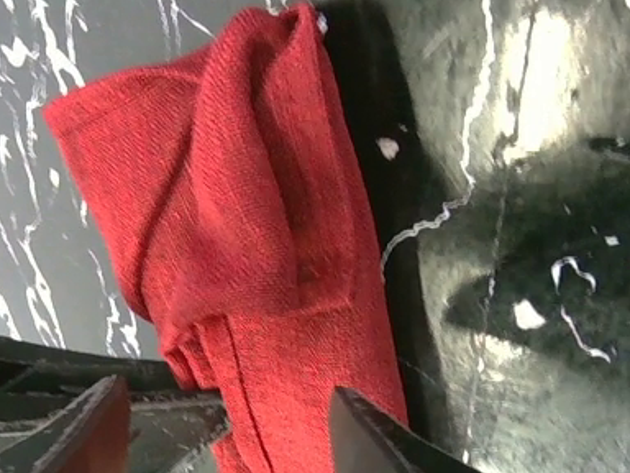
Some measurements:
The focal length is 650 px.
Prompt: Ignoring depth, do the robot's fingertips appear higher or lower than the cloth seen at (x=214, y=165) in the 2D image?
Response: lower

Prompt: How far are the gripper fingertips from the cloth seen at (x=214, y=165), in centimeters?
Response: 5

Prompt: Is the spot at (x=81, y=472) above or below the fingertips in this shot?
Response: below

